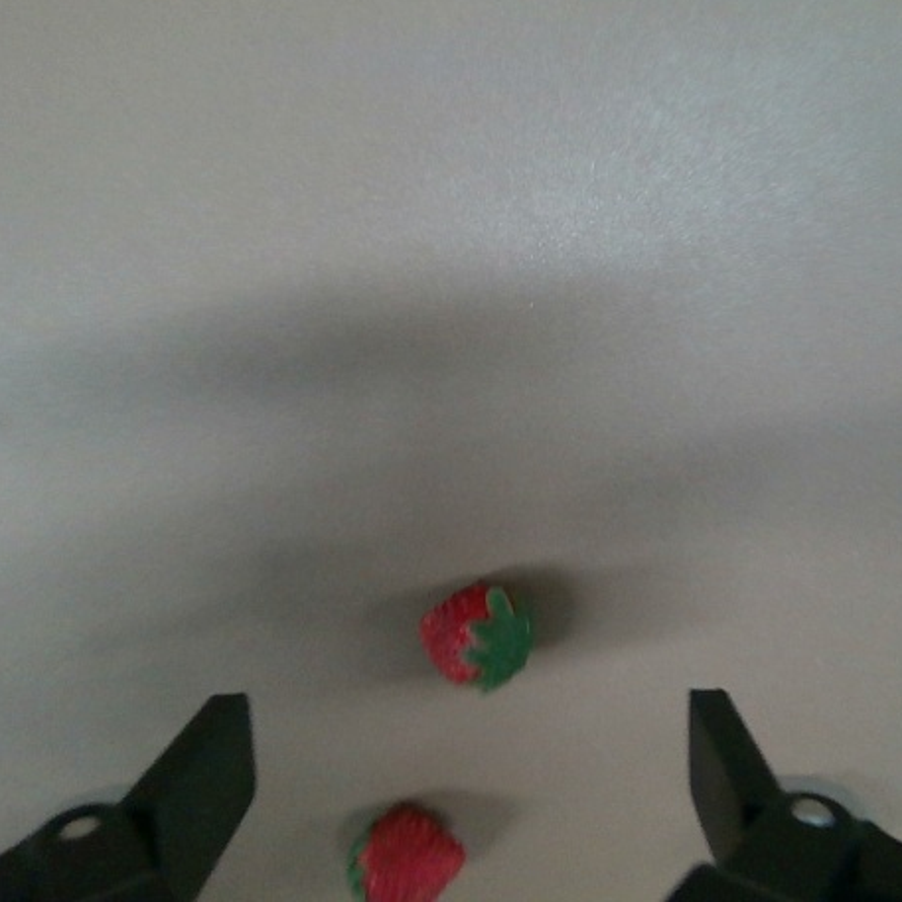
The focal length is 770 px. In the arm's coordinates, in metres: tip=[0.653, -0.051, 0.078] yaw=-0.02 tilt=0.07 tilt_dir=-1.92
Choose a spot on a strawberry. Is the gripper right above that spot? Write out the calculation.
Strawberry: pixel (474, 636)
Going straight down, the gripper lands at: (491, 569)
Gap right in the picture: about -0.005 m
Gap up in the picture: about -0.015 m
Picture right, in the arm's axes = (cos(yaw), sin(yaw)) = (cos(-0.02), sin(-0.02)) = (1.000, -0.020)
Picture up, in the arm's axes = (-sin(yaw), cos(yaw)) = (0.020, 1.000)
Move = gap right * picture right + gap up * picture up = -0.005 * (1.000, -0.020) + (-0.015) * (0.020, 1.000) = (-0.005, -0.015) m
New position = tip + move = (0.653, -0.051) + (-0.005, -0.015) = (0.648, -0.066) m
Length of the move = sqrt((-0.005)^2 + (-0.015)^2) = 0.016 m
Lined up (within 0.02 m)? 0.016 < 0.02, so yes
